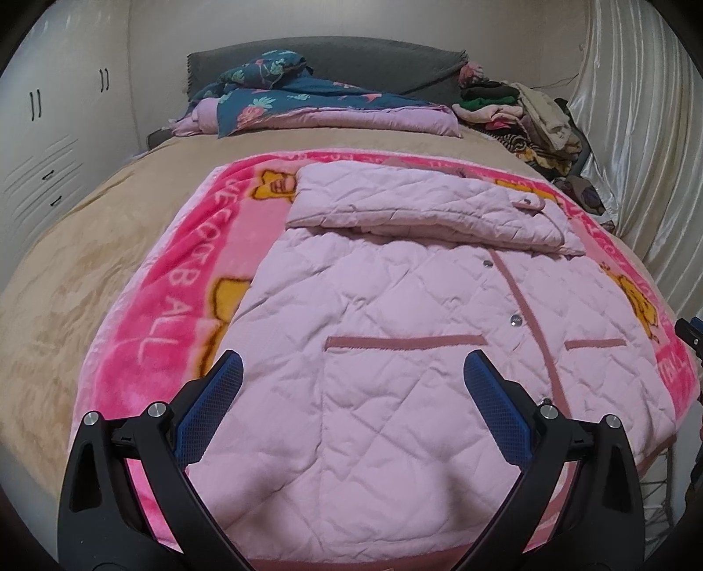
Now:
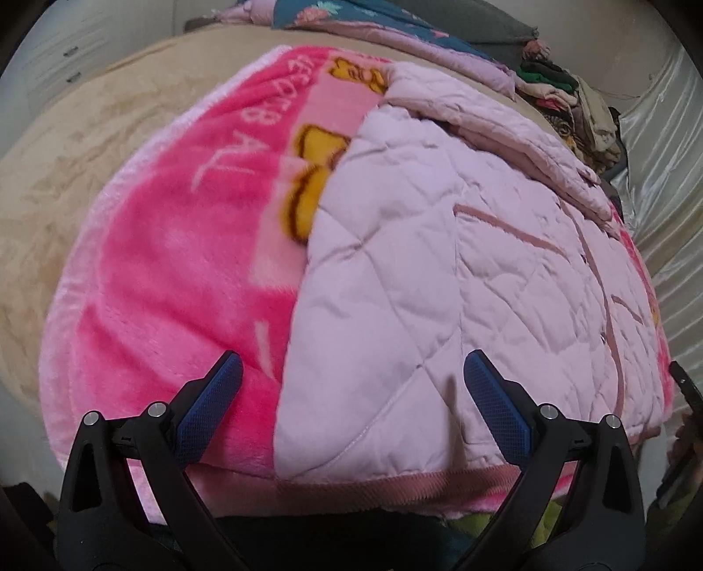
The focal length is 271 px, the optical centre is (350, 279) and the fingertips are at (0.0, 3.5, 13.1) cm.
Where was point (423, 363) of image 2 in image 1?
[280, 489]
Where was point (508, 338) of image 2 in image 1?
[369, 462]
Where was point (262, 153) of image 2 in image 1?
[184, 319]
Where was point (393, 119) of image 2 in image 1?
[285, 252]
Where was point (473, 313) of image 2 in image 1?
[332, 444]
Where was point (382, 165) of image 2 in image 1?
[260, 319]
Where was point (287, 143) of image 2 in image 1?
[203, 302]
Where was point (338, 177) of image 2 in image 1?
[222, 344]
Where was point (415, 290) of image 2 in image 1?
[267, 437]
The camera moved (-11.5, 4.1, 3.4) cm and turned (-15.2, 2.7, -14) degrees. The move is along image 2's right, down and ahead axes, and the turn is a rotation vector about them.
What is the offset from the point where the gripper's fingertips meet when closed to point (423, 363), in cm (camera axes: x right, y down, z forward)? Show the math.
In image 1: (280, 489)
Lens distortion: too large to triangulate
Depth ≈ 12.2 cm
Right of the camera ≈ 3.5 cm
Down from the camera ≈ 4.0 cm
From the fingertips = (right, down, depth) - fingertips = (3.5, 4.0, 12.2) - (0.0, 3.5, 13.1) = (3.5, 0.5, -0.9) cm
Between the fingers? maybe
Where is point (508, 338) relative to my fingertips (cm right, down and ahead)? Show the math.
In image 1: (369, 462)
Lens distortion: too large to triangulate
Depth ≈ 14.0 cm
Right of the camera ≈ 9.5 cm
Down from the camera ≈ 3.6 cm
From the fingertips = (right, down, depth) - fingertips = (9.5, 3.6, 14.0) - (0.0, 3.5, 13.1) = (9.5, 0.1, 0.9) cm
Between the fingers? no
